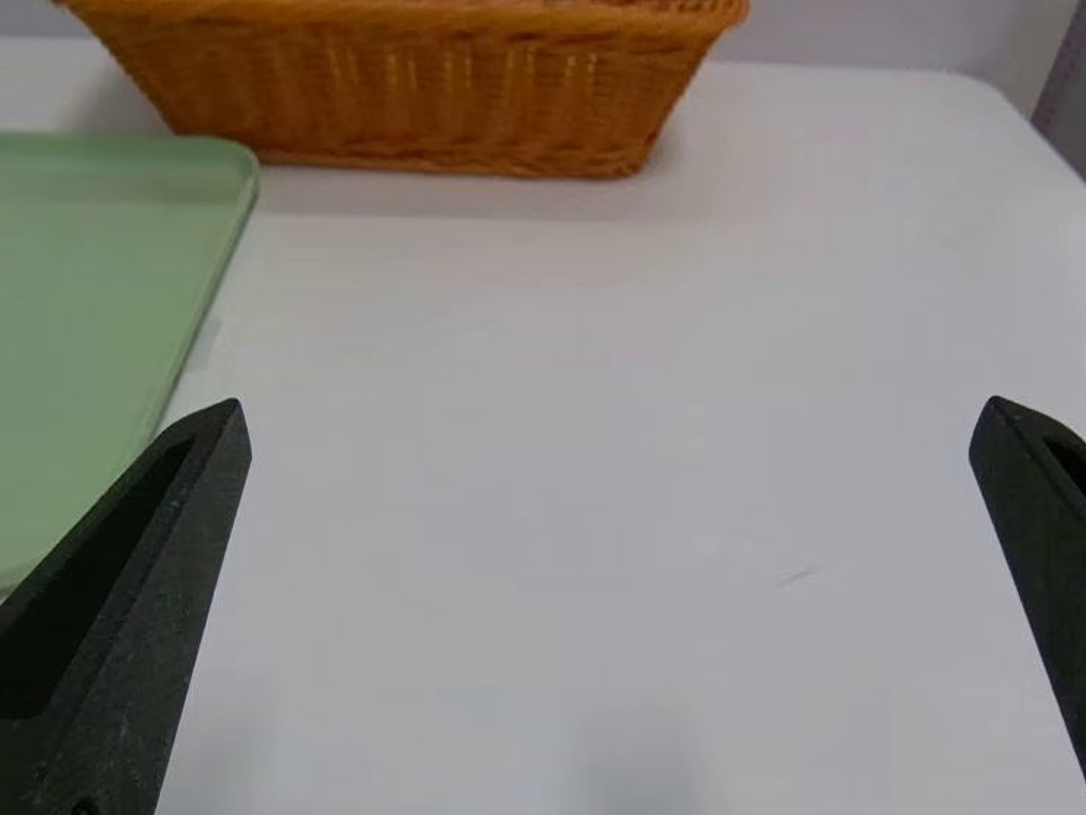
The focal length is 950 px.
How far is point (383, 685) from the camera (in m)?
0.24
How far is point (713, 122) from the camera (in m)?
0.51
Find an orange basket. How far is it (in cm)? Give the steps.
Position in the image: (371, 66)
Endpoints: (116, 57), (702, 57)
Apparent size = 702 - 116 = 586 px
True size ≈ 24.7 cm
Distance from the camera = focal length · true size / apparent size = 950 · 24.7 / 586 = 40.0 cm
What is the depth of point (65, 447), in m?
0.30
